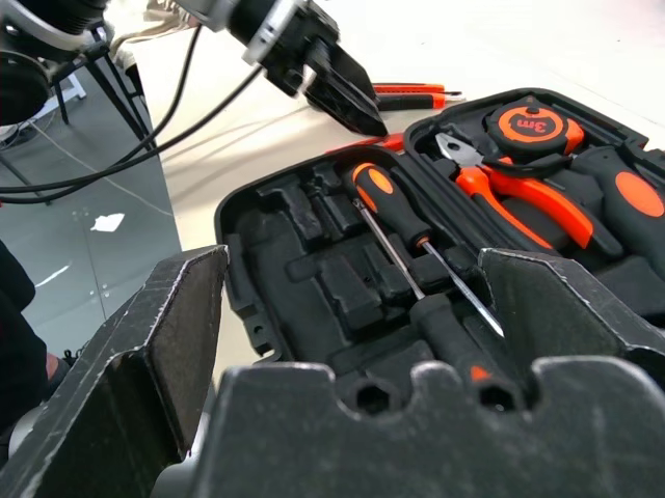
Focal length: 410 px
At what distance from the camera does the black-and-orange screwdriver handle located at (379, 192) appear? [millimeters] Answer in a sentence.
From the lens, the black-and-orange screwdriver handle located at (379, 192) is about 279 mm away.
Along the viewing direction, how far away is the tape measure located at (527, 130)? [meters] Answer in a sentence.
The tape measure located at (527, 130) has a depth from the camera of 0.294 m.
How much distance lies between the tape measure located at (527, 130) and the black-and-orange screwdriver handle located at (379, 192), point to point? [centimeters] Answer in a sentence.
The segment joining the tape measure located at (527, 130) and the black-and-orange screwdriver handle located at (379, 192) has a length of 11.9 cm.
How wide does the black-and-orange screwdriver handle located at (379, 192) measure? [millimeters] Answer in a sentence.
The width across the black-and-orange screwdriver handle located at (379, 192) works out to 22 mm.
